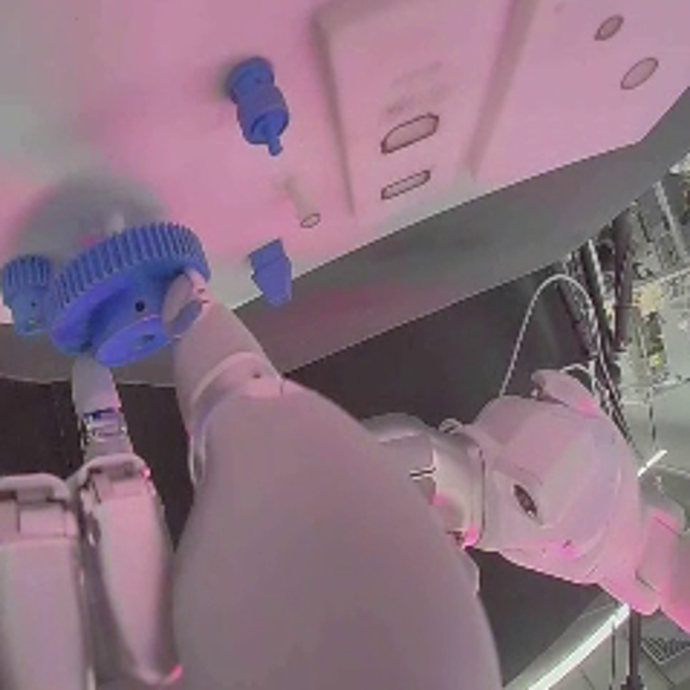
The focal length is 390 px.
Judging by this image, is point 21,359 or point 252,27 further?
point 21,359

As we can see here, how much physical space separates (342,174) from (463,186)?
95mm

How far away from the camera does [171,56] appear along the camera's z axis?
0.09 metres

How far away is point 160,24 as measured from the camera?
75 mm

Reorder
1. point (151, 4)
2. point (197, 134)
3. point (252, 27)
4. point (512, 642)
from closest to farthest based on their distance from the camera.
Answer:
point (151, 4) < point (252, 27) < point (197, 134) < point (512, 642)

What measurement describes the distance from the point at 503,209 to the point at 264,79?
0.809 feet

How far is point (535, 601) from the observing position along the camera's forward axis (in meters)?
1.28

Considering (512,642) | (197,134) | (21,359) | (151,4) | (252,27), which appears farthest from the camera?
(512,642)

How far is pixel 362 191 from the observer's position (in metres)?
0.18

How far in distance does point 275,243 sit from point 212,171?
0.07m

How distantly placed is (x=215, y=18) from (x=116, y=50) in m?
0.02

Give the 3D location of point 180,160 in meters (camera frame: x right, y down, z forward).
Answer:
(-0.052, -0.052, 0.120)

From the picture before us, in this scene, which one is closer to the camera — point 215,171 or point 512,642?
point 215,171

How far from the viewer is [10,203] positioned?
8.9 centimetres

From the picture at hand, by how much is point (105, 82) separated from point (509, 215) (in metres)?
0.31

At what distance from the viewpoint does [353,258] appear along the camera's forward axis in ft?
0.95

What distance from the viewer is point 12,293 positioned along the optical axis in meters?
0.11

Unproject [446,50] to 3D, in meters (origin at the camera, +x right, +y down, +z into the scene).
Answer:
(0.037, -0.076, 0.119)

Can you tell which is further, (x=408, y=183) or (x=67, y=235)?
(x=408, y=183)

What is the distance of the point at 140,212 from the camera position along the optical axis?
0.13 metres

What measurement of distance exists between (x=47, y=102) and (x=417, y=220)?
0.750 feet

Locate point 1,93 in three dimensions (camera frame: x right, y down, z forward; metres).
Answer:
(-0.072, -0.053, 0.061)

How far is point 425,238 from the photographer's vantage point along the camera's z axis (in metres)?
0.31
